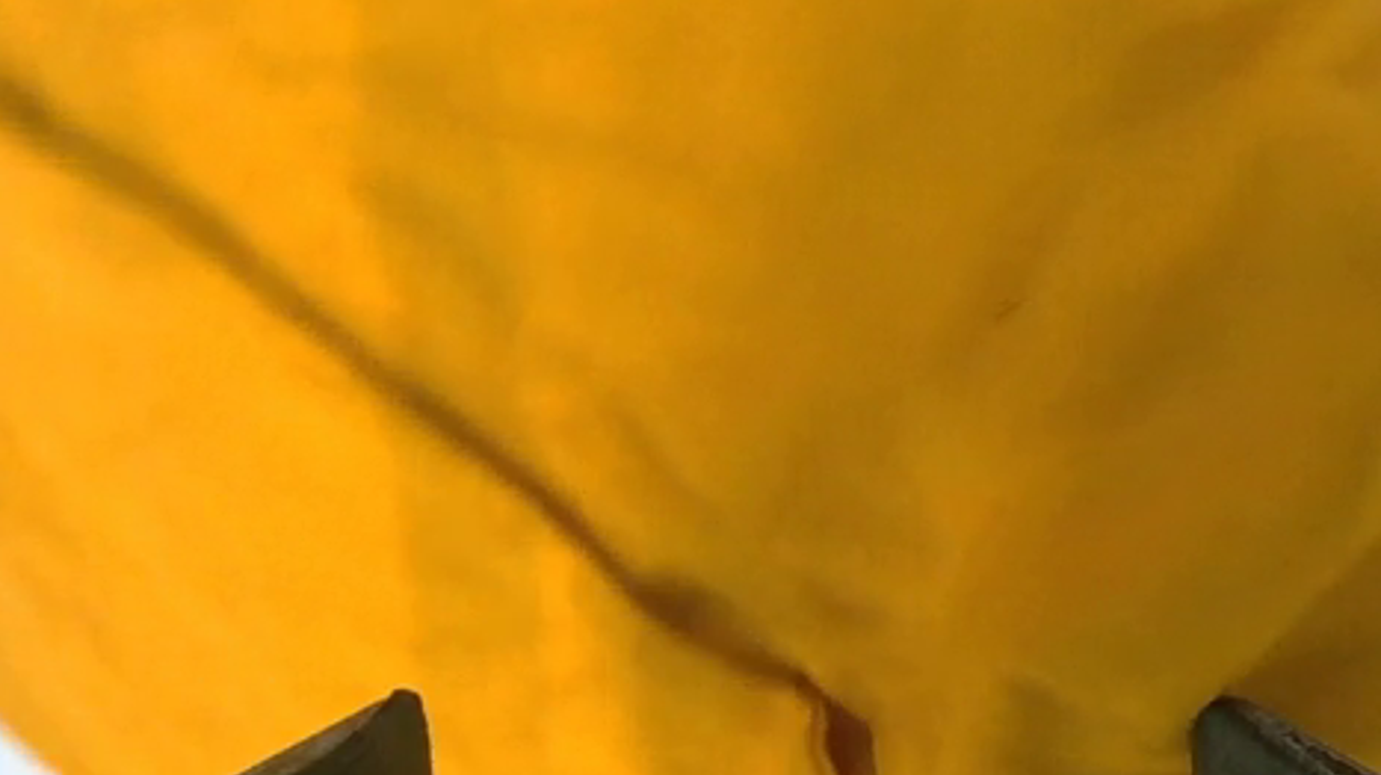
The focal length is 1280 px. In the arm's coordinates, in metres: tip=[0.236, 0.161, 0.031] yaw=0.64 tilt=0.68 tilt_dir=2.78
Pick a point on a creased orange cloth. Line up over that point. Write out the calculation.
Creased orange cloth: at (773, 276)
Going straight down, the gripper lands at: (864, 673)
Offset right in the image: about -0.012 m
Offset up in the image: about 0.050 m
Image right, in the arm's axes = (cos(yaw), sin(yaw)) = (cos(0.64), sin(0.64)) = (0.802, 0.597)
Image up, in the arm's axes = (-sin(yaw), cos(yaw)) = (-0.597, 0.802)
Move = offset right * image right + offset up * image up = -0.012 * (0.802, 0.597) + 0.050 * (-0.597, 0.802) = (-0.039, 0.033) m
Goal = tip + move = (0.236, 0.161) + (-0.039, 0.033) = (0.197, 0.194) m
Distance to move = sqrt((-0.039)^2 + 0.033^2) = 0.051 m
Lined up to begin with (within 0.02 m)? 0.051 >= 0.02, so no
